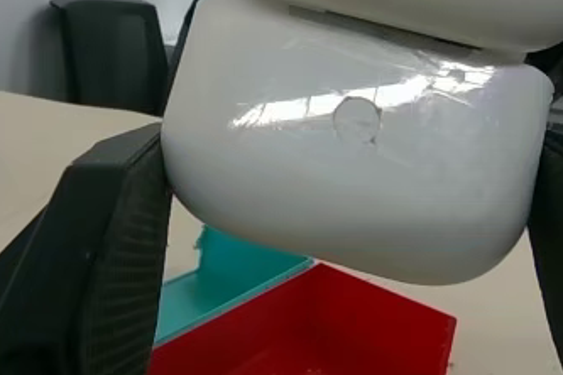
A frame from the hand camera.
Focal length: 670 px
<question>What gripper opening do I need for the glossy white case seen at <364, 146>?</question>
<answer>0.032 meters</answer>
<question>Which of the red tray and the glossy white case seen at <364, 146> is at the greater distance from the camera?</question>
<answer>the red tray</answer>
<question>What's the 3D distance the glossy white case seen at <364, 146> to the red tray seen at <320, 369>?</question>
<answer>0.278 meters</answer>
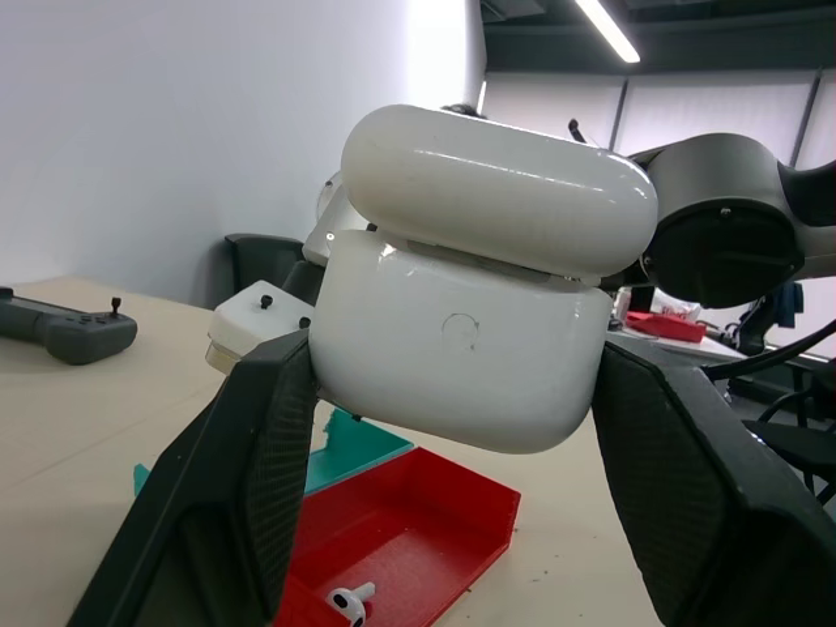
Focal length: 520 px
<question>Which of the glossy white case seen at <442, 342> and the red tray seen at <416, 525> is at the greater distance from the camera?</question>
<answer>the red tray</answer>
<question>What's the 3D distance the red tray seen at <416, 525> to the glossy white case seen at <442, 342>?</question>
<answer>0.284 meters</answer>
